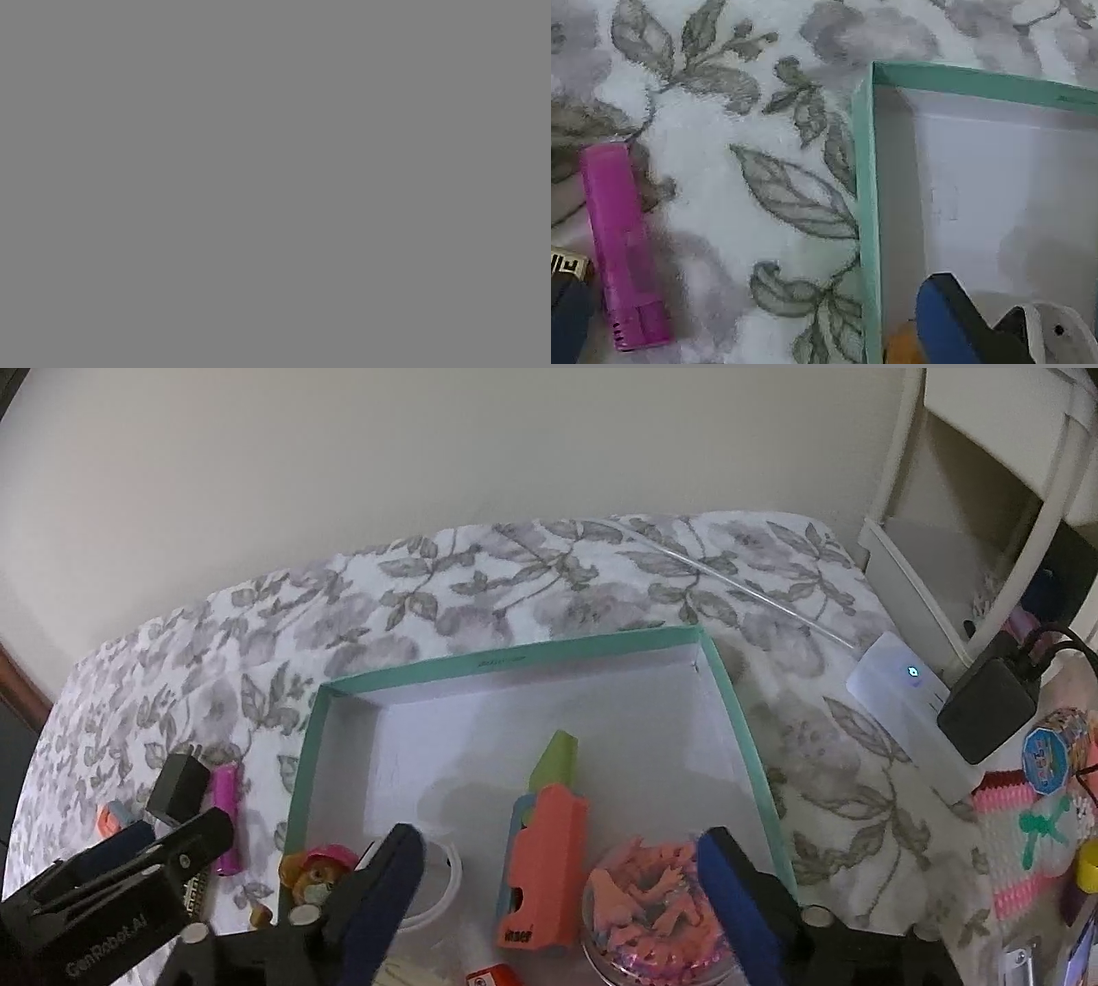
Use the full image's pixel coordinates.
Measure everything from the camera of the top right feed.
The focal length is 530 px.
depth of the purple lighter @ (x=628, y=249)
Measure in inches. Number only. 7.1
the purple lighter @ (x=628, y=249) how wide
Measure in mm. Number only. 20
